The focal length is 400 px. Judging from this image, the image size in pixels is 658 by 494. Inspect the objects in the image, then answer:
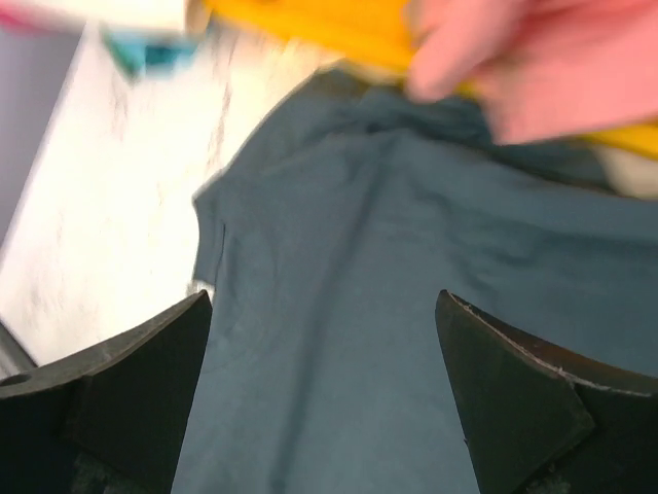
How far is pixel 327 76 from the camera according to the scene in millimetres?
344

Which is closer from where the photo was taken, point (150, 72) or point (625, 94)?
point (625, 94)

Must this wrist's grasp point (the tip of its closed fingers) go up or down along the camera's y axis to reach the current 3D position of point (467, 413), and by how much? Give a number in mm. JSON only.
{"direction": "down", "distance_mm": 28}

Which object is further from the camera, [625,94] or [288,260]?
[288,260]

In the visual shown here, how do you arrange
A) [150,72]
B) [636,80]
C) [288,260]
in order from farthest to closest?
[150,72]
[288,260]
[636,80]

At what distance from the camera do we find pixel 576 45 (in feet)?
0.619

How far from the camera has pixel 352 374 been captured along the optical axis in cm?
32.3

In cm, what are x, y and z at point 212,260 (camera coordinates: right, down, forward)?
(-11.1, 1.2, 38.8)

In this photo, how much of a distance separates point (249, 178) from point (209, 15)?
5.40 inches

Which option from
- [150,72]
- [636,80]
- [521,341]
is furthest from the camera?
[150,72]

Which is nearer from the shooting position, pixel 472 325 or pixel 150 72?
pixel 472 325

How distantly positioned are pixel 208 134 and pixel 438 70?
0.829ft

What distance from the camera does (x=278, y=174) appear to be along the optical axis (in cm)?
36.1

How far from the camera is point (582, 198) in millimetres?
234

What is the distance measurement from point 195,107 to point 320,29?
0.179 meters

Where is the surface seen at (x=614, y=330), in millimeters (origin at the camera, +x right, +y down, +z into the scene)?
(181, 52, 251)

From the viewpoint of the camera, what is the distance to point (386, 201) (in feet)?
1.044

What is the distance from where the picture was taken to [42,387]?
6.8 cm

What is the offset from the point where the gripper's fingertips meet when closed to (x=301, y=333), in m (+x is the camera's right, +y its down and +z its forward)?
(-0.020, 0.053, 0.195)

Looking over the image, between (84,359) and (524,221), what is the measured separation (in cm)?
26.5

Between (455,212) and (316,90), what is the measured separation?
0.162 metres

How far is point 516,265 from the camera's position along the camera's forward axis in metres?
0.276

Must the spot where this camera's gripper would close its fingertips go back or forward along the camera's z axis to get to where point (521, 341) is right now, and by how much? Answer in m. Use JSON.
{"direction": "back", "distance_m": 0.052}

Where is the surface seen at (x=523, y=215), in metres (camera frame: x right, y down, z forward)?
(0.130, -0.021, 0.265)

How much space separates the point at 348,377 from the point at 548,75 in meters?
0.246

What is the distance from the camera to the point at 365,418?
316 millimetres

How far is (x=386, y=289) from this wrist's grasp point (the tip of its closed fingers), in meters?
0.173
